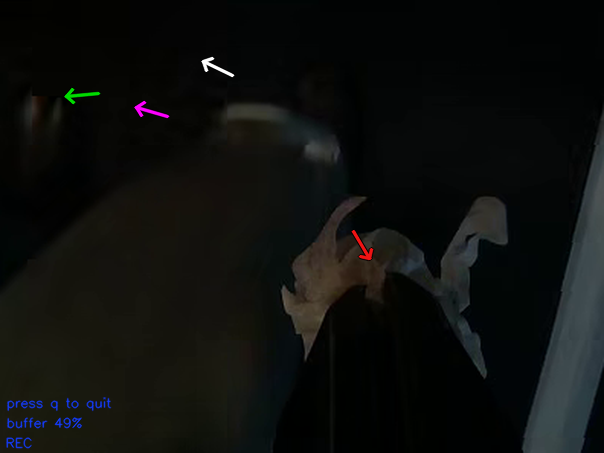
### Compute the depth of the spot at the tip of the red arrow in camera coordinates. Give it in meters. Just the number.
0.11

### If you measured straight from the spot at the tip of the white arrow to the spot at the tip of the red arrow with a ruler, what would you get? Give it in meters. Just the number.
0.51

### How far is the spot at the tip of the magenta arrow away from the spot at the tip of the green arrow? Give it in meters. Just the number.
0.07

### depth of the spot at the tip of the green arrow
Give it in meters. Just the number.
0.60

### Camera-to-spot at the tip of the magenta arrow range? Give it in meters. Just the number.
0.60

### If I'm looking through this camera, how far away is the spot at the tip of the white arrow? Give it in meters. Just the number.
0.58

